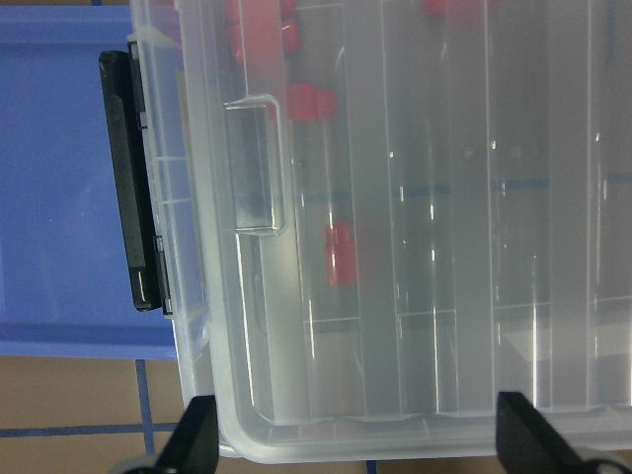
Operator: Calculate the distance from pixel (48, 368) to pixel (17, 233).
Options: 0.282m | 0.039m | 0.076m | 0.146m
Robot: 0.146m
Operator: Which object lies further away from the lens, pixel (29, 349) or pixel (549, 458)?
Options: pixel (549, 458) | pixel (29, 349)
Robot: pixel (29, 349)
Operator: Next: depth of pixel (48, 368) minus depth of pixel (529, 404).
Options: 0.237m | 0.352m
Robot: 0.352m
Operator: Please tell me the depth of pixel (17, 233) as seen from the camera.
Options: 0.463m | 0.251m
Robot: 0.463m
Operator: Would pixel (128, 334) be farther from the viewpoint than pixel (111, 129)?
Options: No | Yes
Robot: Yes
